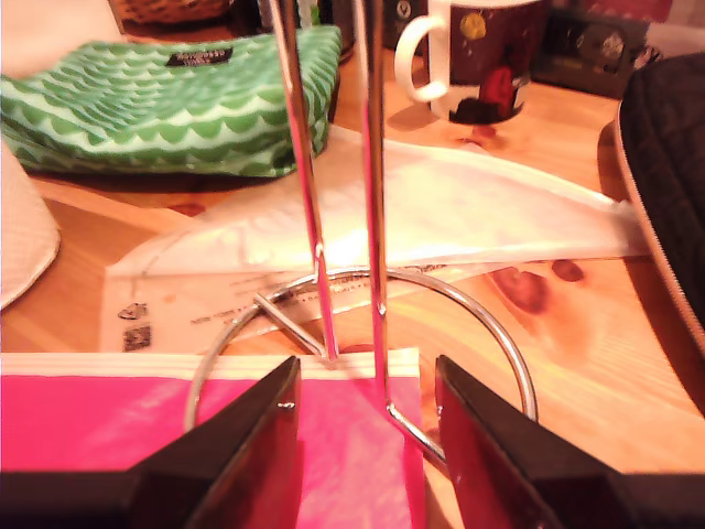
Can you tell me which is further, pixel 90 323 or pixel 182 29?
pixel 182 29

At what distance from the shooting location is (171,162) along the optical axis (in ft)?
0.930

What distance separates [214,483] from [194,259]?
0.649 feet

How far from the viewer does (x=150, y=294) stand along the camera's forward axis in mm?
246

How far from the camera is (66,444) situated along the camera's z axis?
191 millimetres

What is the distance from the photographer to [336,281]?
24.3 cm

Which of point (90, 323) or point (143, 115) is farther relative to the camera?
point (143, 115)

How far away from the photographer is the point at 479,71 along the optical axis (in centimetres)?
30.7

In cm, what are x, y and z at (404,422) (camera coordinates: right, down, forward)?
(1.7, 5.8, 18.6)

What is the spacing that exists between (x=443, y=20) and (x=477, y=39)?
0.075 ft

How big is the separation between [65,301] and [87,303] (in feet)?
0.040

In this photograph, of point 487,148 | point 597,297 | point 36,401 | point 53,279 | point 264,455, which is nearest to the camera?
point 264,455

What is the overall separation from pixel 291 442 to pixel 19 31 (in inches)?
17.23

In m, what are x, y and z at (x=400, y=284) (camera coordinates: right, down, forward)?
(0.019, 0.008, 0.240)

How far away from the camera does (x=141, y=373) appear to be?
0.213 m

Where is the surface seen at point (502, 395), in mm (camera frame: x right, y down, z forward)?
(56, 50, 196)

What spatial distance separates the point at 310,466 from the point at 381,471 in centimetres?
2.6

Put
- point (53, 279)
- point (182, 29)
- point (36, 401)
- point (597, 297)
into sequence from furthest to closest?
point (182, 29) > point (53, 279) > point (597, 297) > point (36, 401)

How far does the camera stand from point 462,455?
0.351ft

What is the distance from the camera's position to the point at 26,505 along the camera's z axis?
0.174ft

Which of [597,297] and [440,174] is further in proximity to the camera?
[440,174]

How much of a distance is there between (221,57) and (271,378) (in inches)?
12.77

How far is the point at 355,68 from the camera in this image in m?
0.409
